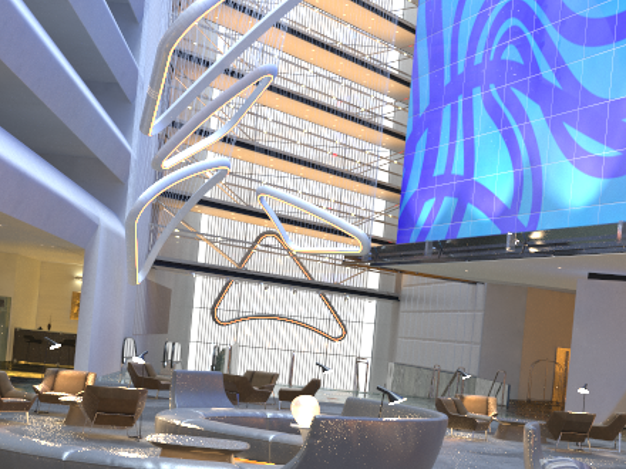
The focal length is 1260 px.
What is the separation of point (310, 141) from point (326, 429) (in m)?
42.9

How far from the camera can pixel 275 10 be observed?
29.7 metres

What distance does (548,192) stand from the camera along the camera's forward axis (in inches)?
1326

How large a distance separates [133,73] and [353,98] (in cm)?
2060

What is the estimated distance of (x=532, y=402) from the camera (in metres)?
45.7

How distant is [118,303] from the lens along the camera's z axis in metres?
38.4

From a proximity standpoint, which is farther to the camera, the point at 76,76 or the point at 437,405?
the point at 76,76

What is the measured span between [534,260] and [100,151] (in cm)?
1198

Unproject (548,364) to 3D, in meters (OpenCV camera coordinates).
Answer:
(9.05, 5.04, 48.88)

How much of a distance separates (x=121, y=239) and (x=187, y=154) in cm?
626

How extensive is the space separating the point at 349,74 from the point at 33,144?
80.3 feet

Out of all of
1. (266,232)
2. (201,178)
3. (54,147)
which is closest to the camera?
(54,147)

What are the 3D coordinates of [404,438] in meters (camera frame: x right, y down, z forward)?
(0.93, 2.07, 12.72)

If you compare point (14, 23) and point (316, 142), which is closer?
point (14, 23)

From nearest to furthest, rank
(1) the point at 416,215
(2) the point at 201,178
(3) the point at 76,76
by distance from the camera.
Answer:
1. (3) the point at 76,76
2. (1) the point at 416,215
3. (2) the point at 201,178

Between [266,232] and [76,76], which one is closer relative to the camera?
[76,76]

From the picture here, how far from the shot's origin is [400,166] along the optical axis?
2420 inches

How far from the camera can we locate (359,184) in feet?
193

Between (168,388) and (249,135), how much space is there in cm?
2399

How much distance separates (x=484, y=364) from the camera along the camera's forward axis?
1865 inches

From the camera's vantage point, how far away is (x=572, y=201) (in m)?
32.5

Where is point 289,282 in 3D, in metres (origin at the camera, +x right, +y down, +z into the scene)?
(-1.01, 2.03, 53.55)

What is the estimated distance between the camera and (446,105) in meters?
40.5
